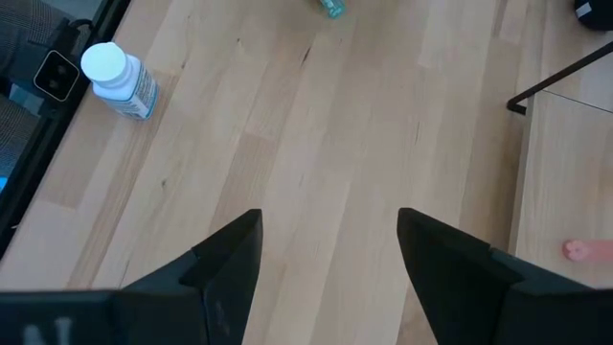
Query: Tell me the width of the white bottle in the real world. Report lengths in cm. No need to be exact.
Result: 5 centimeters
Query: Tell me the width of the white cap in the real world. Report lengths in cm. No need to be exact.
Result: 4 centimeters
